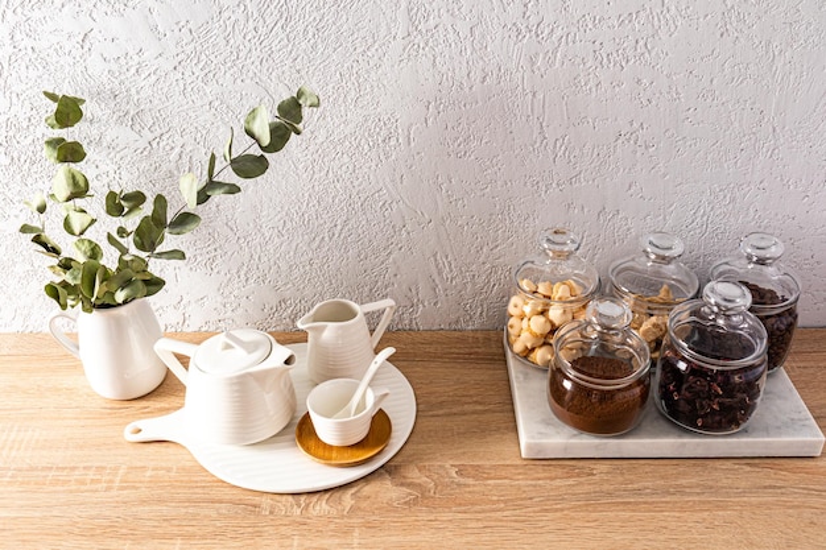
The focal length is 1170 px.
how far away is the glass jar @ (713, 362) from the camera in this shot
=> 134.7 cm
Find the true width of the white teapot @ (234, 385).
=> 17.9 cm
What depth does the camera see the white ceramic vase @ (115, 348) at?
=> 144.2 cm
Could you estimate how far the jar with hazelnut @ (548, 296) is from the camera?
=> 148.0 cm
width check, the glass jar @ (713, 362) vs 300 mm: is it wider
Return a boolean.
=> false
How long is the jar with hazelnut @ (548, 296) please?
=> 17.3 cm
